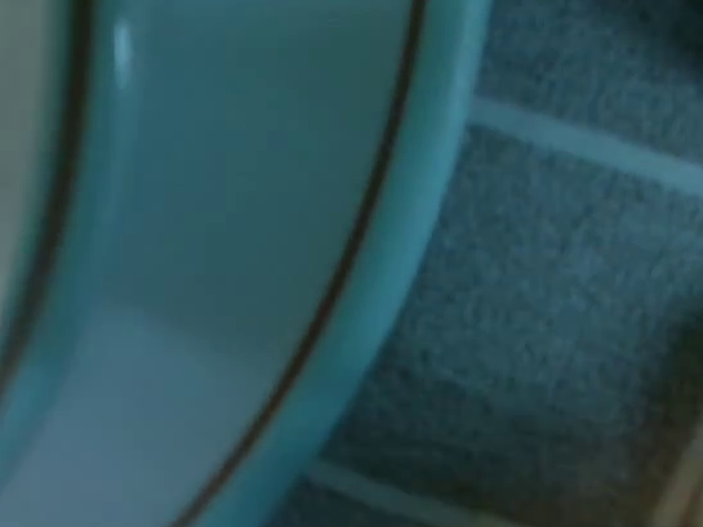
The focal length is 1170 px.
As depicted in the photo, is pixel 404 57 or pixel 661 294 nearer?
pixel 404 57

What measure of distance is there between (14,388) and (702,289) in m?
0.063

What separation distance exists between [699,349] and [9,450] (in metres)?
0.064

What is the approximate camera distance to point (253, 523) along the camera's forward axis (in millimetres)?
104

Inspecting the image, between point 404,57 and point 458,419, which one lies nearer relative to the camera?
point 404,57

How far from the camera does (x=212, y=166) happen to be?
9.3cm

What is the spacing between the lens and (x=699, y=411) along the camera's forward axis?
0.114 meters

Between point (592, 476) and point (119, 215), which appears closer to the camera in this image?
point (119, 215)

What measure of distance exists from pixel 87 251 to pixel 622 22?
0.051 meters

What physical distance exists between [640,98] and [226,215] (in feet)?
0.131

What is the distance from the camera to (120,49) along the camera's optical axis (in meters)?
0.093

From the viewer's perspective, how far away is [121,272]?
0.314 ft

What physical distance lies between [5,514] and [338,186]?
0.041 meters

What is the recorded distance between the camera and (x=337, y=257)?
9.4 cm

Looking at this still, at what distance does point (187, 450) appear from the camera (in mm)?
98

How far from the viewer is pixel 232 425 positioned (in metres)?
0.097

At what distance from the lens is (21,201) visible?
0.316ft

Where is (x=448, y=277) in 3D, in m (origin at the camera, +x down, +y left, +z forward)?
(0.001, -0.009, 0.112)

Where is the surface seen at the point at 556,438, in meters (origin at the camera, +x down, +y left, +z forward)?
(0.017, -0.020, 0.115)

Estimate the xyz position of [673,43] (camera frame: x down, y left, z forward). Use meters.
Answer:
(-0.019, -0.028, 0.107)

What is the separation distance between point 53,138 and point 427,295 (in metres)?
0.038
